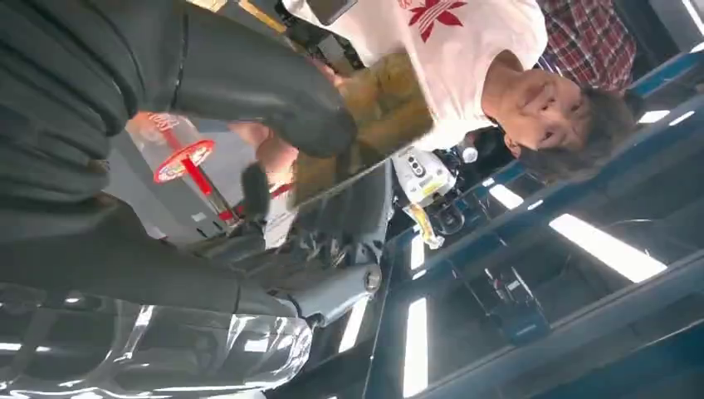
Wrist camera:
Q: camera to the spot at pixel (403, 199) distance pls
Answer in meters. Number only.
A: 2.133
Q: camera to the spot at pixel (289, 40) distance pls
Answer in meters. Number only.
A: 2.533
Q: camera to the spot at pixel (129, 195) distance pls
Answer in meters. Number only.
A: 1.291
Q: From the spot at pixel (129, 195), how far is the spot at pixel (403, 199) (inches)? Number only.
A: 54.7
